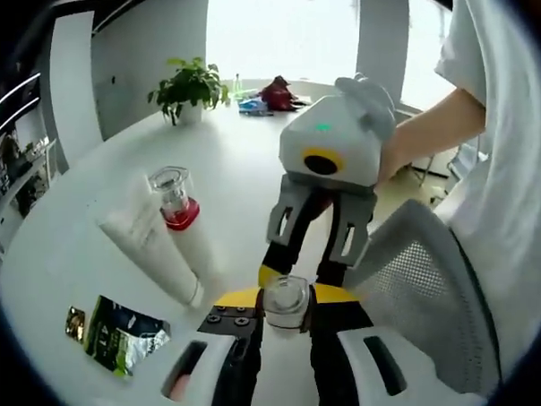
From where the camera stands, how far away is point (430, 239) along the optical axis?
13.8 cm

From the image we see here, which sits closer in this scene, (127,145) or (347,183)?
(347,183)

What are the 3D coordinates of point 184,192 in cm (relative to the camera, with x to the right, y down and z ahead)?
(-8.3, -1.0, 16.8)

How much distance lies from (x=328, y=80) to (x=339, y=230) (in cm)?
231.8

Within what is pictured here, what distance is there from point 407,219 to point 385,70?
7.785ft

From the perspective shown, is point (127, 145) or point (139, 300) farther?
point (127, 145)

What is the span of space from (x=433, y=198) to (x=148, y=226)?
2.433 metres

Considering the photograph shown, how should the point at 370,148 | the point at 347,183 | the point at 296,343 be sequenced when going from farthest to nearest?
the point at 296,343, the point at 347,183, the point at 370,148

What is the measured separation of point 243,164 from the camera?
0.504 meters

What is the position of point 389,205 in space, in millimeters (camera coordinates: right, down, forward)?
(1095, 31, 1508)

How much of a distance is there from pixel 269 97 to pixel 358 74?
1.498m

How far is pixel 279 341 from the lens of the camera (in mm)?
186

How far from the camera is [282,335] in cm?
19.3

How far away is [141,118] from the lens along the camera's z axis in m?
2.235

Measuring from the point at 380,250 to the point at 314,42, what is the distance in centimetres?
234.8

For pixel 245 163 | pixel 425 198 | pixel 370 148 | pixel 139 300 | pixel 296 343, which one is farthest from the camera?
pixel 425 198

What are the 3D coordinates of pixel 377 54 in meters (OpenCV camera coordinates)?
(1.210, -1.698, 1.396)

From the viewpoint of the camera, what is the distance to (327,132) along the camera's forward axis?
0.341 feet

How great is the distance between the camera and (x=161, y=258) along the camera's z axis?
0.141 metres

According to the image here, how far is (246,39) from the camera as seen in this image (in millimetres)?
1607

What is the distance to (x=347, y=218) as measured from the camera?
14.7 cm

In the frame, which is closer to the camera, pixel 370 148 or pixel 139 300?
pixel 370 148

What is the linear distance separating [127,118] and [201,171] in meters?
3.042
